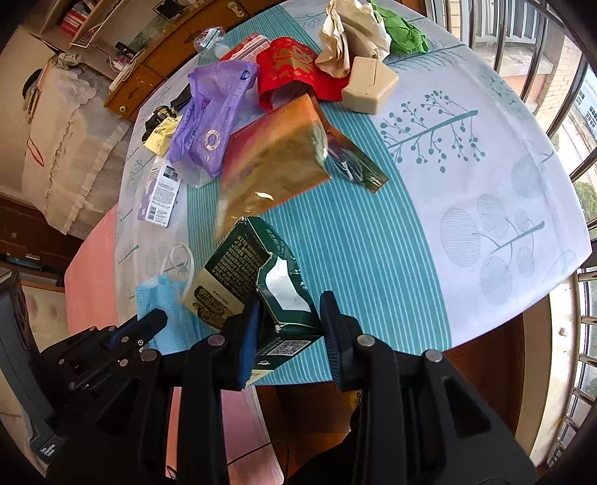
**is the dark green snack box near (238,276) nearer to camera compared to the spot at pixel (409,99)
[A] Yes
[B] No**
A

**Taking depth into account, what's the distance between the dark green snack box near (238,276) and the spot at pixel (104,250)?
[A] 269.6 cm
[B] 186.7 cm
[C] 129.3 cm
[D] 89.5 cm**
D

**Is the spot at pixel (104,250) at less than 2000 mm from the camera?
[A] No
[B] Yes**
B

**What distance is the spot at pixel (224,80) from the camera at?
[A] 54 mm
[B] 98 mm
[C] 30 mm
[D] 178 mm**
D

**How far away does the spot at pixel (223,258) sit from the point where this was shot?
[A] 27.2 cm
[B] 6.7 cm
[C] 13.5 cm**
C

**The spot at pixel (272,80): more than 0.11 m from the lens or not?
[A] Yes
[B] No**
A

